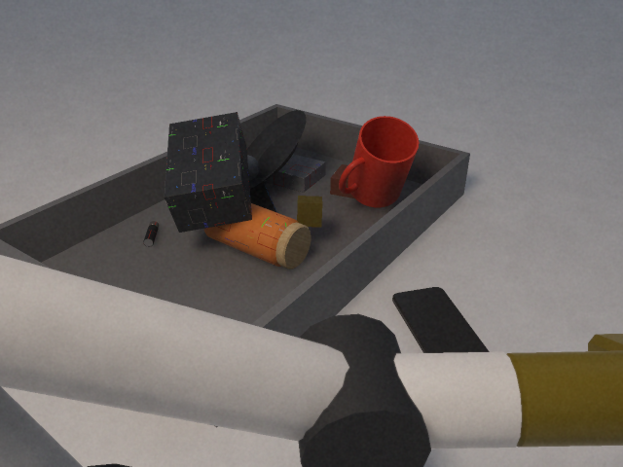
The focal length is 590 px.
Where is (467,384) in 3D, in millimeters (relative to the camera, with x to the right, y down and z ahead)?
(68, 66, 253)

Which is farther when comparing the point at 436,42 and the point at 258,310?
the point at 436,42

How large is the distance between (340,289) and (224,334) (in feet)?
1.577

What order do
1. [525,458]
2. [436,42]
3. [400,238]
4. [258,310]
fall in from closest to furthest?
[525,458], [258,310], [400,238], [436,42]

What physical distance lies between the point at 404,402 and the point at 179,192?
545 millimetres

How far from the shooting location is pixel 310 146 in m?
1.123

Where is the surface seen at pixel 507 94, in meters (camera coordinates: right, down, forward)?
(0.480, -0.339, 1.431)

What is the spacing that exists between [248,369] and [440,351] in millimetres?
462

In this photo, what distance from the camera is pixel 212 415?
8.85 inches

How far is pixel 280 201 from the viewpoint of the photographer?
95.3 centimetres

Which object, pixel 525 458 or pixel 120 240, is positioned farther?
pixel 120 240

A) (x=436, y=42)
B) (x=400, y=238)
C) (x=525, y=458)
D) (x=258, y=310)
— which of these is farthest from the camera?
(x=436, y=42)

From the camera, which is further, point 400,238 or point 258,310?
point 400,238

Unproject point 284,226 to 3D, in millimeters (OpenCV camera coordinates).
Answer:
(-35, -9, 764)

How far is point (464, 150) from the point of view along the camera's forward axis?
1.142 meters

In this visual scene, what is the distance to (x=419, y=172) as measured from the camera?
3.295ft

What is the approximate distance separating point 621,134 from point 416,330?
813mm

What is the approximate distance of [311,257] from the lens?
81.6 centimetres

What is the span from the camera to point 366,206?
0.941 m

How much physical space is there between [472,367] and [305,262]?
55.3 cm

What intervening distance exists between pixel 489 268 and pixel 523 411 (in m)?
0.571

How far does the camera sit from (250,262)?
2.642ft

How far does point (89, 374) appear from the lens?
0.199 meters
